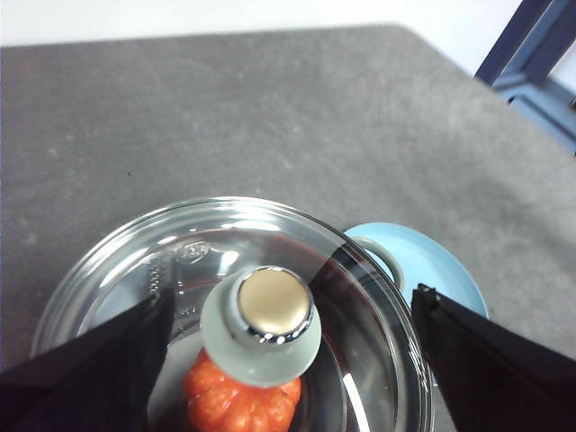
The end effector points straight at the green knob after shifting 0.017 m left and 0.053 m down.
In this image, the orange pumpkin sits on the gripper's left.
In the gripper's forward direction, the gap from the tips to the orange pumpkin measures 0.079 m.
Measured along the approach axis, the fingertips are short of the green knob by 0.061 m.
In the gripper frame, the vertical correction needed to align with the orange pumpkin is 0.120 m down.
